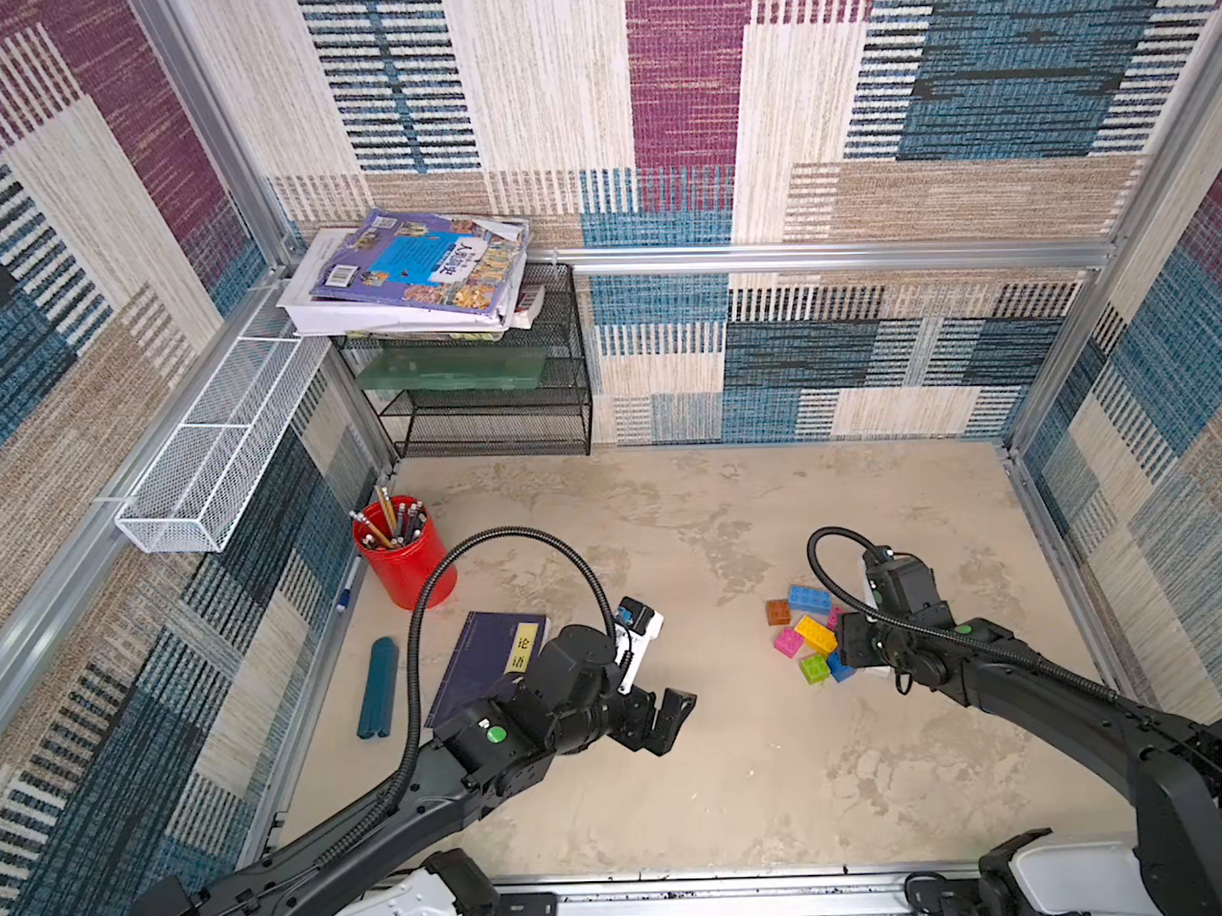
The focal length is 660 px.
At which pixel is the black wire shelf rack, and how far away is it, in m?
(527, 387), 0.962 m
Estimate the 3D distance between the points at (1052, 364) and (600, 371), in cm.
76.2
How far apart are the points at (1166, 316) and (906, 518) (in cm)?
45.3
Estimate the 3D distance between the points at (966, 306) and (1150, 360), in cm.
26.7
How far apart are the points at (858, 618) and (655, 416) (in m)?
0.581
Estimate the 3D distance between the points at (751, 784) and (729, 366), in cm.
67.3
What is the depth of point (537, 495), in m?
1.174
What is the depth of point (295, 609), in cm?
98.2
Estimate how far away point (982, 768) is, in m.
0.865
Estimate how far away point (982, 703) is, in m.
0.610
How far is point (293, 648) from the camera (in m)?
0.974
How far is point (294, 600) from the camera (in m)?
0.981
